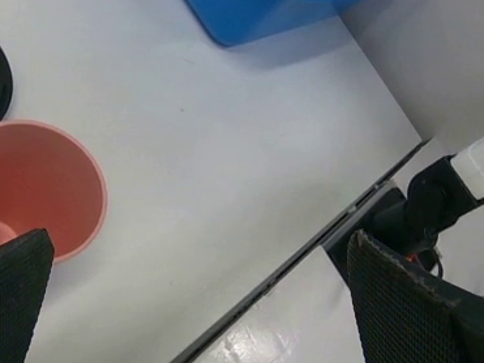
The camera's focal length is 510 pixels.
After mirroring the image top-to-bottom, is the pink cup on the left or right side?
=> left
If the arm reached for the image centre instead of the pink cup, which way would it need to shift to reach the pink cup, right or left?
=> left
